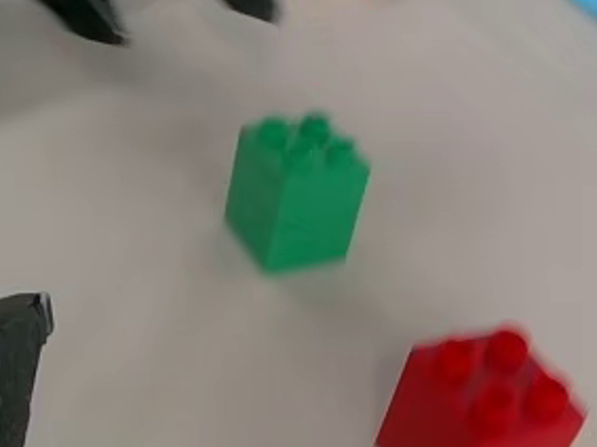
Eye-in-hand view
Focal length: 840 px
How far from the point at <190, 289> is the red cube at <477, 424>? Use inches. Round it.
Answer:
4 in.
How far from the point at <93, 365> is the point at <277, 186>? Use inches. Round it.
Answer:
3 in.
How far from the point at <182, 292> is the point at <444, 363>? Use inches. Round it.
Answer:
4 in.
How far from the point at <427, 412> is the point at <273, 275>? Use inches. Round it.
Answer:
4 in.
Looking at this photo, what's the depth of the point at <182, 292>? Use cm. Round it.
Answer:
26 cm.
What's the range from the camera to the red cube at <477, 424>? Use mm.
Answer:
188 mm.
